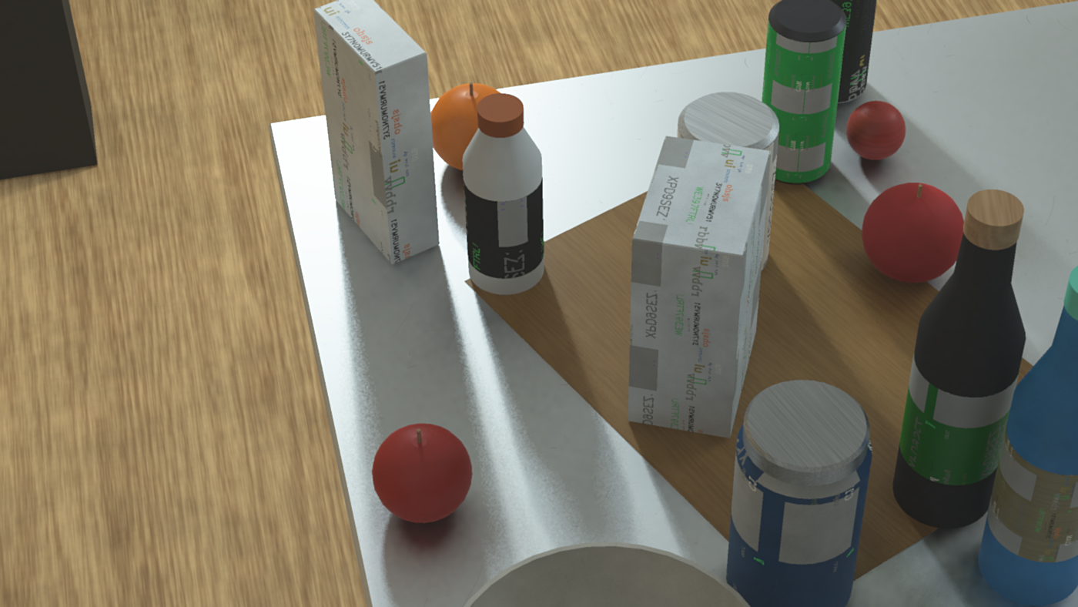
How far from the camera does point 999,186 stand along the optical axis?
1.435m

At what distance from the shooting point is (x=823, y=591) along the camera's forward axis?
1127mm

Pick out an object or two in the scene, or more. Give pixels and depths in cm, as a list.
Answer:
- ball [875,130]: 142.7 cm
- can [804,84]: 137.1 cm

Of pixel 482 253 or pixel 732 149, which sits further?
pixel 482 253

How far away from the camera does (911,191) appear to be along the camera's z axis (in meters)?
1.335

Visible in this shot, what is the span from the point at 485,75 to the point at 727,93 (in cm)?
150.6

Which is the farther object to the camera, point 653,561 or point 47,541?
point 47,541

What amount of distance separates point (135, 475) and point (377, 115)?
108.9 cm

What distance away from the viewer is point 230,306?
2.472 meters

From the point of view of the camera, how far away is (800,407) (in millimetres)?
1087

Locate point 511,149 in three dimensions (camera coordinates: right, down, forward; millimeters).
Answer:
(-18, -99, 1286)

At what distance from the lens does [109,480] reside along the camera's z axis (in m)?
2.269

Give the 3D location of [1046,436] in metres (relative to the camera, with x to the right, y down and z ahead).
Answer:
(0.273, 0.071, 1.072)

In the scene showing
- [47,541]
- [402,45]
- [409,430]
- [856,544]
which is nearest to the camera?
[856,544]

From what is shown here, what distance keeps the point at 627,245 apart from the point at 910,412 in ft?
0.962

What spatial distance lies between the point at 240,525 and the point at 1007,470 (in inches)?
49.71

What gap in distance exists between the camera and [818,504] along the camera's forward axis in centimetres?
107.1

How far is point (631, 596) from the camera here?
1.140 metres
